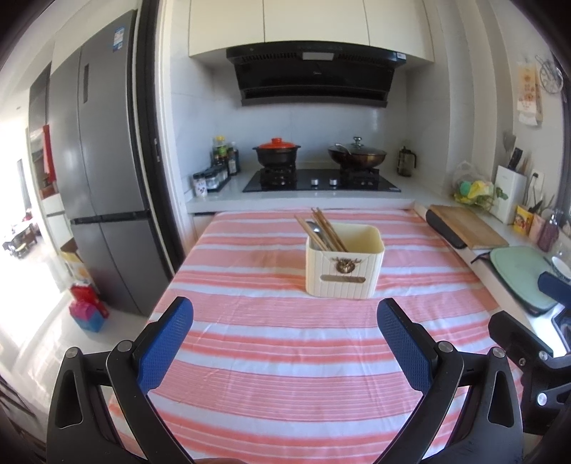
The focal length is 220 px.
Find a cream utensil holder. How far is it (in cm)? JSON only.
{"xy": [334, 274], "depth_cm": 43.9}
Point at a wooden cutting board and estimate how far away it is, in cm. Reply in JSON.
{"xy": [464, 216], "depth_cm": 63.6}
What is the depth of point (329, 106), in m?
1.177
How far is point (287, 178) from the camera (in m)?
1.086
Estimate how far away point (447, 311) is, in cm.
38.2
